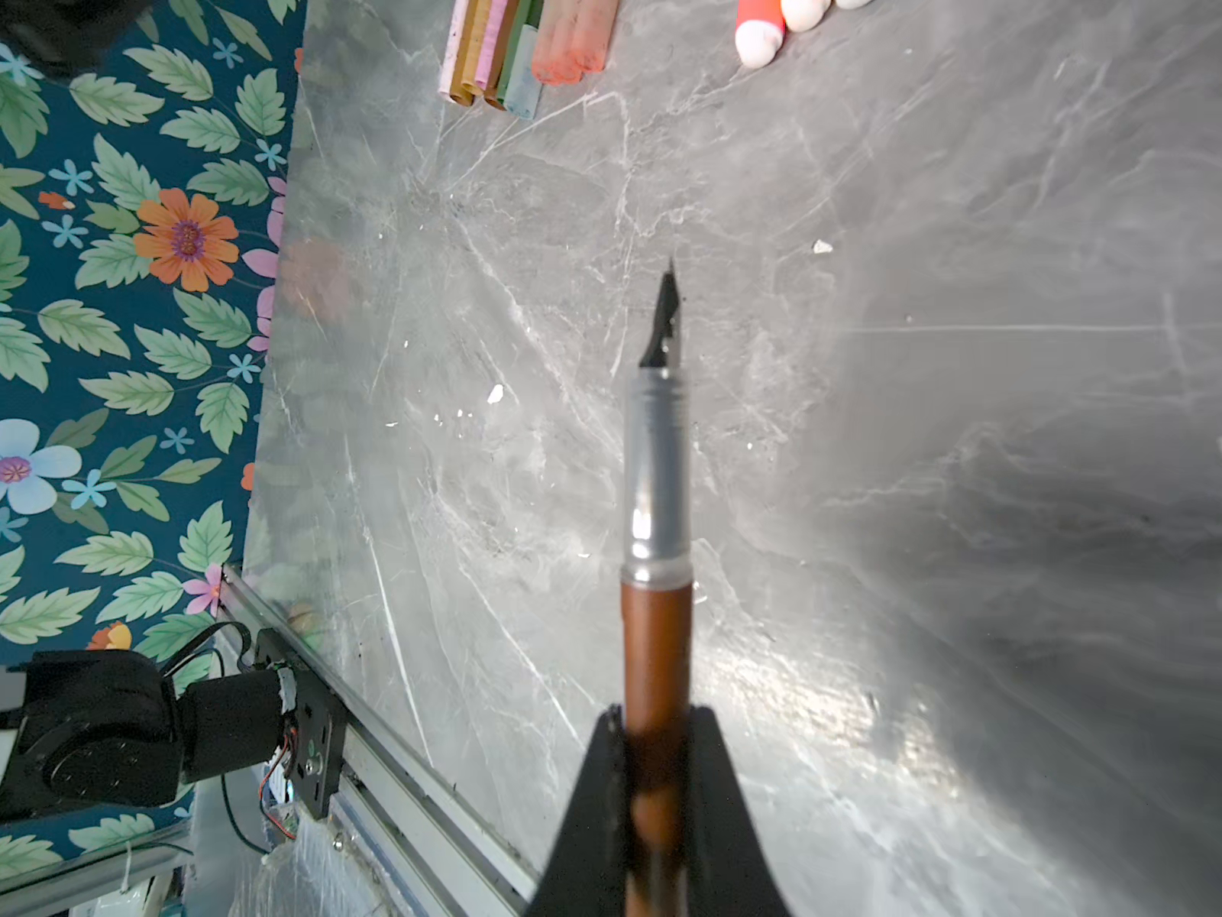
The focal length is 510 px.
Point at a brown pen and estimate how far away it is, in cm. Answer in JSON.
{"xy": [654, 510], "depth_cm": 7.5}
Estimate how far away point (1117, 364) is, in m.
0.11
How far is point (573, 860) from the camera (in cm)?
6.0
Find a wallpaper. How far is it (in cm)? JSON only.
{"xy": [85, 202], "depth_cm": 53.7}
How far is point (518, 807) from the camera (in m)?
0.23
